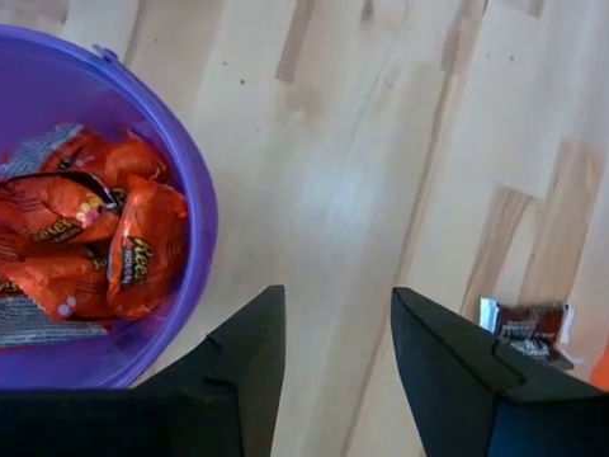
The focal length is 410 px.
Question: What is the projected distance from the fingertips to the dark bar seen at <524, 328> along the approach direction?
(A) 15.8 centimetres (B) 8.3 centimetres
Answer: A

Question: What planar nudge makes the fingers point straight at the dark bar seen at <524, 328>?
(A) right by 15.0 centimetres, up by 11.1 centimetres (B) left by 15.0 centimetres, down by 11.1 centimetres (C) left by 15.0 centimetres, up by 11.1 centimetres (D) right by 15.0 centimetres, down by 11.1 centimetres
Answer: D

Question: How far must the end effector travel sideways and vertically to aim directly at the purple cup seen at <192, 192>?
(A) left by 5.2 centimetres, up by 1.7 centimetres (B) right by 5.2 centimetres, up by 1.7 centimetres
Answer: A

